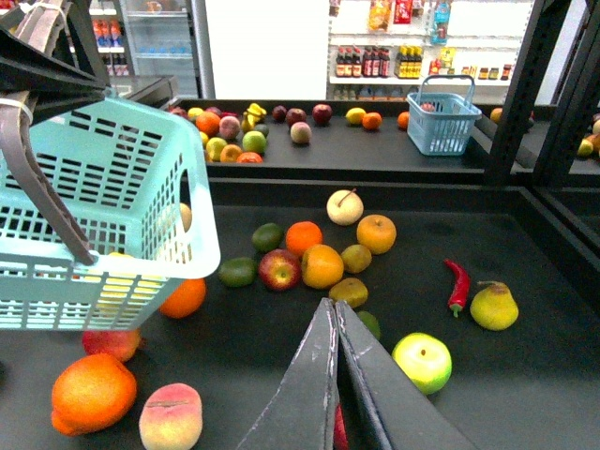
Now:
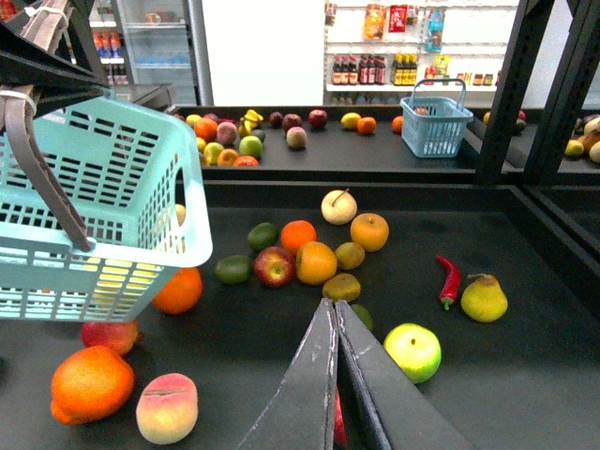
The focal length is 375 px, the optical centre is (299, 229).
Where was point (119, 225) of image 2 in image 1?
[122, 227]
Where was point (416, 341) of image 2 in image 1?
[426, 352]
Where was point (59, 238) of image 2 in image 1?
[60, 252]
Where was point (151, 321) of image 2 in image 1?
[154, 326]
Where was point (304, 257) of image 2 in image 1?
[310, 260]
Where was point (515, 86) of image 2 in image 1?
[528, 85]
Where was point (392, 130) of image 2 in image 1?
[397, 126]
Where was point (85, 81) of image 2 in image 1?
[85, 85]
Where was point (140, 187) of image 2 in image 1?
[143, 189]
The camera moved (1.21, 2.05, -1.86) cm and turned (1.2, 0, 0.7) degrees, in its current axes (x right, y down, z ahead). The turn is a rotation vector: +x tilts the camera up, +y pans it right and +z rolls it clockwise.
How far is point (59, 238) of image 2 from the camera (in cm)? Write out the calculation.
Same point in image 1: (60, 252)
Lens distortion: small
Corrected for the turn = (60, 252) rotated by (-1.2, 0, -0.7) degrees = (60, 263)
Parallax in y = 263 − 238 = 25 px
Pixels from centre = 263 − 229 = 34 px
Depth = (focal length × move down − pixels from centre × move ahead) ÷ parallax = (375 × 2.05 − 34 × (-1.86)) ÷ 25 = (768.75 − (-63.24)) ÷ 25 = 831.99 ÷ 25 = 33.3 cm
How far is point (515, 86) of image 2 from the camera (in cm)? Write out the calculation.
Same point in image 1: (528, 85)
Lens distortion: small
Corrected for the turn = (528, 85) rotated by (-1.2, 0, -0.7) degrees = (524, 91)
Parallax in x = 524 − 515 = 9 px, too small to triangulate
Depth ≈ 89.9 cm
